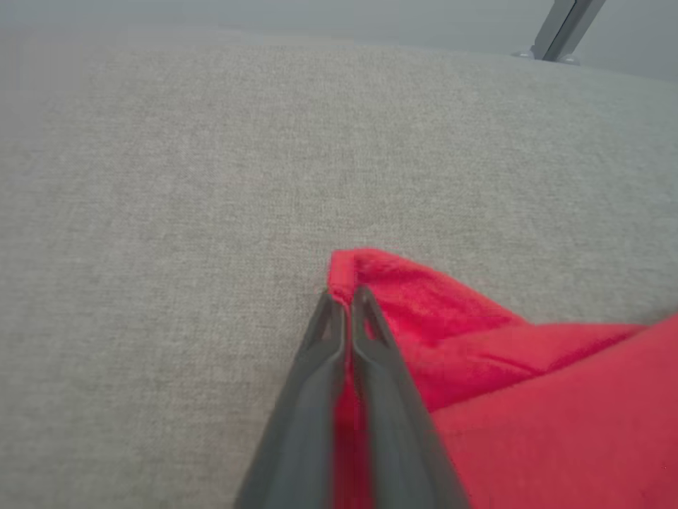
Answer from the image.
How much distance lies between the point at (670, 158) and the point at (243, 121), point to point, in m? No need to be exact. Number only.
0.22
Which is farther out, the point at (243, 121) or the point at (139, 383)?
point at (243, 121)
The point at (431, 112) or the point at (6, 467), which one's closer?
point at (6, 467)
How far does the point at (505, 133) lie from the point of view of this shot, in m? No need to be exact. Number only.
0.17
